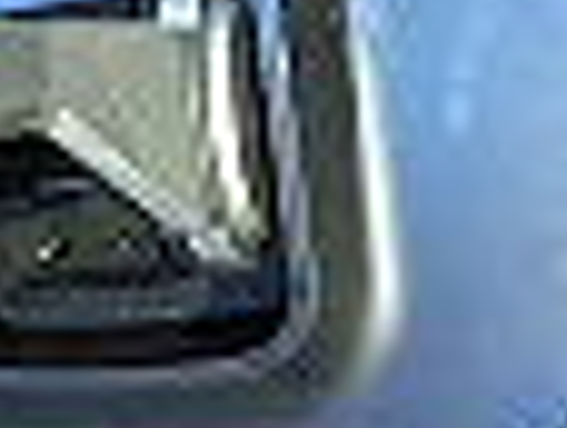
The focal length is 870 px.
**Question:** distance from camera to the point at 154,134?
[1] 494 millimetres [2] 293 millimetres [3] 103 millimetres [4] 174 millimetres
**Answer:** [2]

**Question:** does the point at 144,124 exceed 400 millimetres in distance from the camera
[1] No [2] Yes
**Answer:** [1]

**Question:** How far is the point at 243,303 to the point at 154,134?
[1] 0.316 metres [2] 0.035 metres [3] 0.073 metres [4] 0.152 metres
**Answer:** [4]

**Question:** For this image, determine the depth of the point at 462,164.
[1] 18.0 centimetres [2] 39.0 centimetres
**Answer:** [2]

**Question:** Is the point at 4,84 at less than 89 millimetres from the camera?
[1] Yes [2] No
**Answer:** [2]

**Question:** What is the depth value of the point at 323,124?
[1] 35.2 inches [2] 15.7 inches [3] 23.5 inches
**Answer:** [2]

